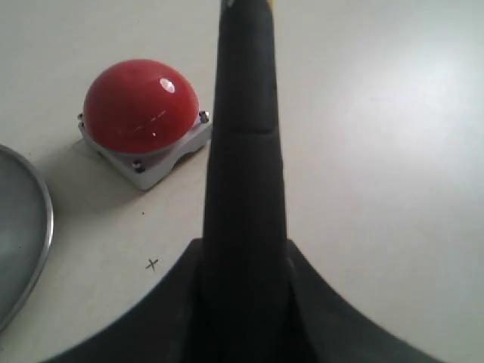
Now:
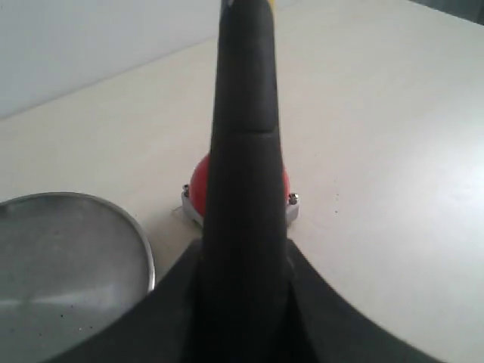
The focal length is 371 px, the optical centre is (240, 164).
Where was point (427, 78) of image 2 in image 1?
out of view
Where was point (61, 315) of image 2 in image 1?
out of view
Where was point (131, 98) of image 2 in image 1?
[13, 23]
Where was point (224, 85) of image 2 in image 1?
on the gripper
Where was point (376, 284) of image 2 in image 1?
[292, 193]
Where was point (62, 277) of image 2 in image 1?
out of view
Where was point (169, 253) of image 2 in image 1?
[72, 191]
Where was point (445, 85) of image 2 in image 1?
out of view
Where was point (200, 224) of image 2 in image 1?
[105, 156]
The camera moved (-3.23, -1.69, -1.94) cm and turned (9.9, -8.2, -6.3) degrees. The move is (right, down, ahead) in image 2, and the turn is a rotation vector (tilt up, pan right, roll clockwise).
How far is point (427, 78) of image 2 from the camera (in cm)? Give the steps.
Match in image 1: out of view, so can't triangulate
Estimated depth ≈ 56.4 cm
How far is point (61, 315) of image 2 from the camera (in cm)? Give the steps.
Match in image 1: out of view, so can't triangulate
Estimated depth ≈ 28.9 cm
